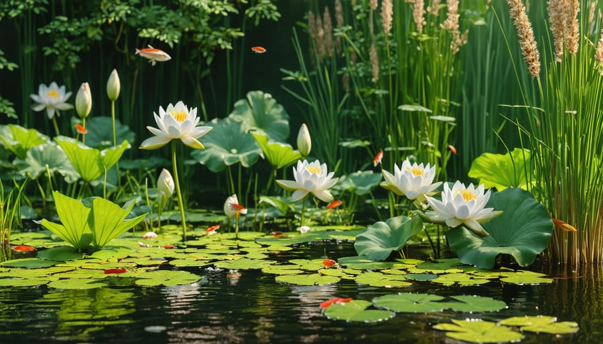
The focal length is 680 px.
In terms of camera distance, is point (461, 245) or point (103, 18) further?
point (103, 18)

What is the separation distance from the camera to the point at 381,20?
4340 mm

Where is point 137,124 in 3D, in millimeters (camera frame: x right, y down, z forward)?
(-1299, -373, 5363)

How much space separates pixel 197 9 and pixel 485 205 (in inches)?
131

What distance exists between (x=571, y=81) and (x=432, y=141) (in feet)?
4.69

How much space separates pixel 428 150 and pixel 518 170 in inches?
31.5

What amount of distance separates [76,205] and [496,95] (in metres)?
2.64

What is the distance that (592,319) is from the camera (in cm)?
185

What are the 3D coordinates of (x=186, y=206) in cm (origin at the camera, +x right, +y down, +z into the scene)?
(-72, 22, 427)

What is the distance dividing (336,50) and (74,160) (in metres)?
2.19

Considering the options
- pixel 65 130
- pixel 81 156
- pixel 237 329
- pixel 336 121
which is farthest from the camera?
pixel 65 130

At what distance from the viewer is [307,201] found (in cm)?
447

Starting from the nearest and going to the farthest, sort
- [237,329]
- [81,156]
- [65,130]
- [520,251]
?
[237,329] < [520,251] < [81,156] < [65,130]

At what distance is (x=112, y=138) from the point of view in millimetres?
4895

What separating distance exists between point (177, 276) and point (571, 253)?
58.5 inches

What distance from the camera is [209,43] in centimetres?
502

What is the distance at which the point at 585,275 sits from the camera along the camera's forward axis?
2.41 meters

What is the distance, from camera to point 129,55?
536 cm

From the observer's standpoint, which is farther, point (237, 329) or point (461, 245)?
point (461, 245)

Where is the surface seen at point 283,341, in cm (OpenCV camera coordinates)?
(-5, 42, 167)

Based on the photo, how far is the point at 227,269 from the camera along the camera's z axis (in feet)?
8.61

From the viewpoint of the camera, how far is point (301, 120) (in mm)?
5340

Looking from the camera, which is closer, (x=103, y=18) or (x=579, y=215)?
(x=579, y=215)
